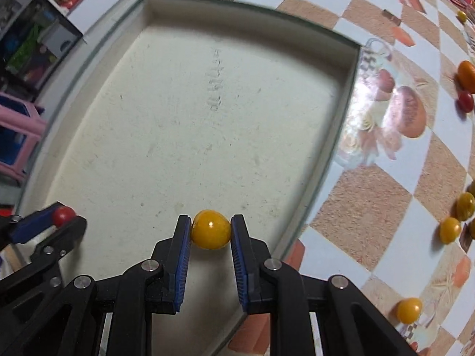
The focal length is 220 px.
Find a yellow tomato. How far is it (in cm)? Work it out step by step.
Location: (211, 229)
Endpoints: (208, 248), (215, 210)
Size in the image = sqrt((215 - 208)**2 + (248 - 210)**2) = 39 px
Actual size ~ 2.1 cm
Distance from the camera = focal length * actual size / size in the image = 220 * 2.1 / 39 = 11.8 cm
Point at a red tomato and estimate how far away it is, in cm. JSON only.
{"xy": [63, 214], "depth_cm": 15.3}
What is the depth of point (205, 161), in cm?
15.5
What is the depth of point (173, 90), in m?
0.17
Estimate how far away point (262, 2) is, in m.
0.19
